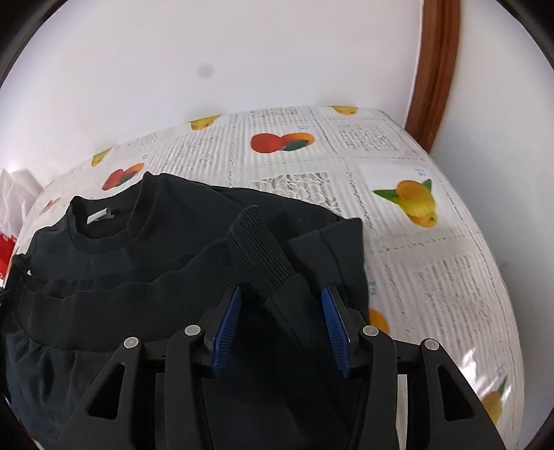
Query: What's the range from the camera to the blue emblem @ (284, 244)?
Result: No blue emblem in view.
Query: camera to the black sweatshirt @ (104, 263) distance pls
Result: About 6 in.
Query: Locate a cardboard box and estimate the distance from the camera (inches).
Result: Can't see any cardboard box.
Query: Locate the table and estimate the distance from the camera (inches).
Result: (433, 263), 6 in
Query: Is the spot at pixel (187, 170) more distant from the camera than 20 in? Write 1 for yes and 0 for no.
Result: 0
